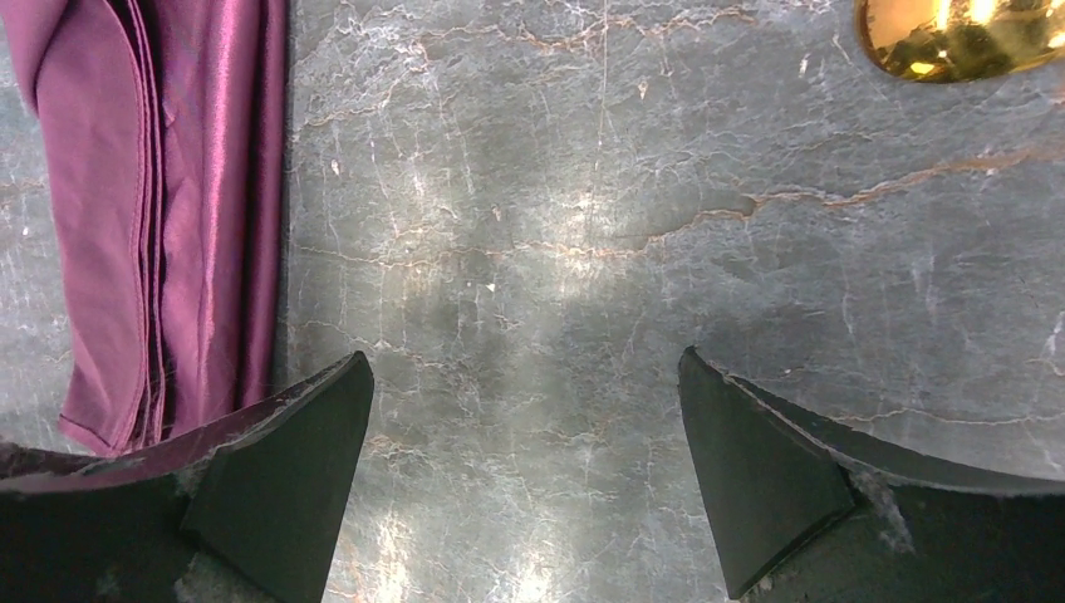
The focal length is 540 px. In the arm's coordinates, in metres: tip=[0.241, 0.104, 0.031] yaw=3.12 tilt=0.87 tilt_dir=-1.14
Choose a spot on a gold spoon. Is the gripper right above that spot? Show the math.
Gold spoon: at (933, 40)
Where the gripper would land: (561, 347)
Error right in the image: about 0.090 m
Error up in the image: about 0.077 m
Image right, in the arm's axes = (cos(yaw), sin(yaw)) = (cos(3.12), sin(3.12)) = (-1.000, 0.022)
Image up, in the arm's axes = (-sin(yaw), cos(yaw)) = (-0.022, -1.000)
Move = error right * image right + error up * image up = 0.090 * (-1.000, 0.022) + 0.077 * (-0.022, -1.000) = (-0.092, -0.075) m
Target = tip + move = (0.241, 0.104) + (-0.092, -0.075) = (0.149, 0.029) m
Distance to move = sqrt((-0.092)^2 + (-0.075)^2) = 0.119 m
Lined up (within 0.02 m)? 0.119 >= 0.02, so no
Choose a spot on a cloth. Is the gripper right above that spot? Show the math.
Cloth: at (150, 76)
Where the gripper would land: (561, 347)
Error right in the image: about -0.199 m
Error up in the image: about 0.107 m
Image right, in the arm's axes = (cos(yaw), sin(yaw)) = (cos(3.12), sin(3.12)) = (-1.000, 0.022)
Image up, in the arm's axes = (-sin(yaw), cos(yaw)) = (-0.022, -1.000)
Move = error right * image right + error up * image up = -0.199 * (-1.000, 0.022) + 0.107 * (-0.022, -1.000) = (0.197, -0.111) m
Target = tip + move = (0.241, 0.104) + (0.197, -0.111) = (0.438, -0.007) m
Distance to move = sqrt(0.197^2 + (-0.111)^2) = 0.226 m
Lined up (within 0.02 m)? 0.226 >= 0.02, so no
